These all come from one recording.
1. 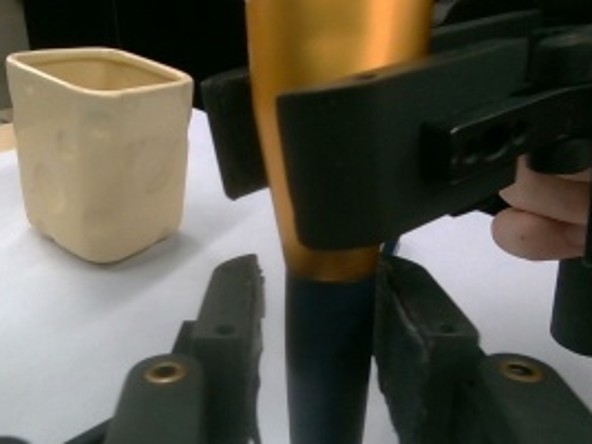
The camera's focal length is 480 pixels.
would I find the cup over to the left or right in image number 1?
Left

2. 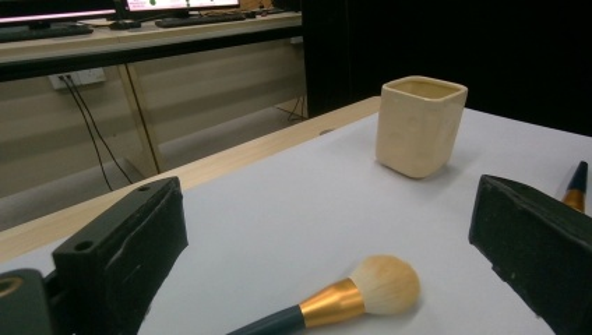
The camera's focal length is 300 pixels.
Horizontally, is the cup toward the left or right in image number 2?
Right

